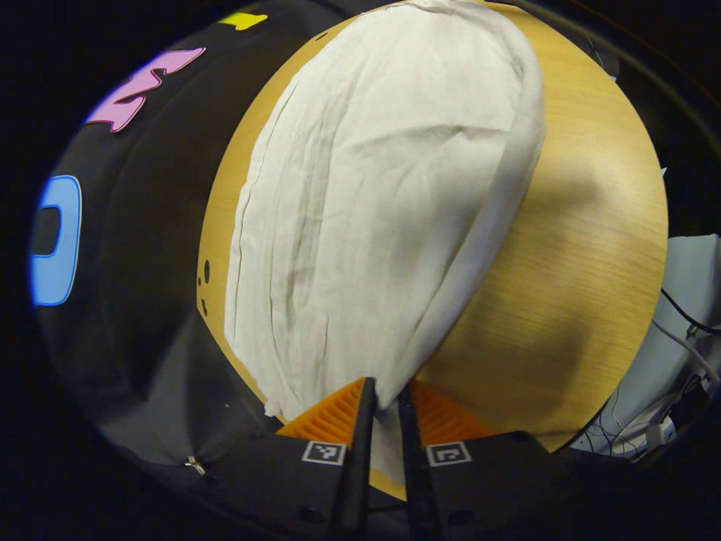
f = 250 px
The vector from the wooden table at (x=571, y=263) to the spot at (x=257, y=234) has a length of 292 mm.
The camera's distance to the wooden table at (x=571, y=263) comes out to 82 mm.
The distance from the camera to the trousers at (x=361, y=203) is 164 mm.
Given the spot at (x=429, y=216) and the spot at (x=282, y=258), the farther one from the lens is the spot at (x=282, y=258).
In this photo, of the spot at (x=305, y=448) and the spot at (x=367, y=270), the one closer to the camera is the spot at (x=305, y=448).
